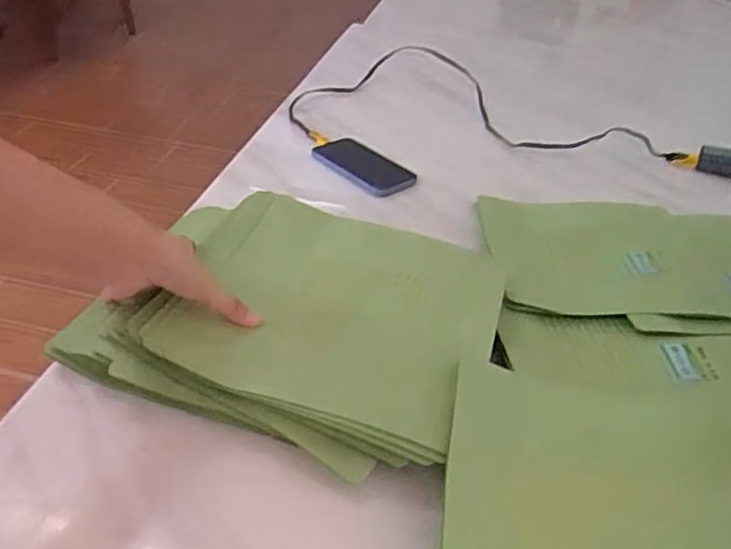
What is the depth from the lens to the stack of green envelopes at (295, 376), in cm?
55.7
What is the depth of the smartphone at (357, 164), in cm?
85.2
